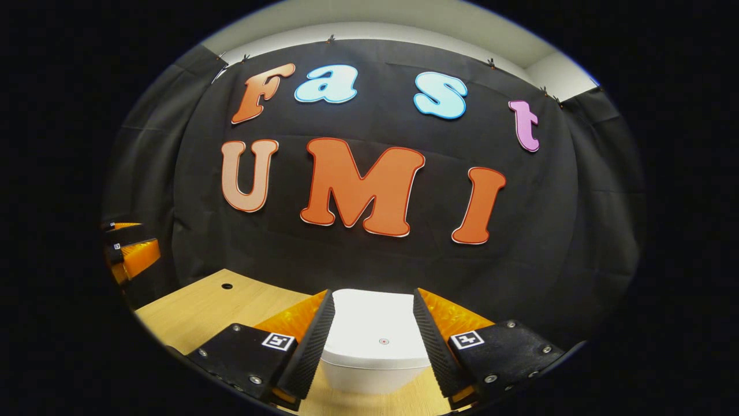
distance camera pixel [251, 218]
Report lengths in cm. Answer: 58.3 cm
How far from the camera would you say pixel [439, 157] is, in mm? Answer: 511 mm
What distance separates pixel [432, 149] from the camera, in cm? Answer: 50.5 cm
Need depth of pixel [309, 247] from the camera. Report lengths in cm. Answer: 60.3 cm
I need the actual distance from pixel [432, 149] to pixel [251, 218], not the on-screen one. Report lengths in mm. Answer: 675 mm
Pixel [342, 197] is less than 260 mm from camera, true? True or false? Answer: False
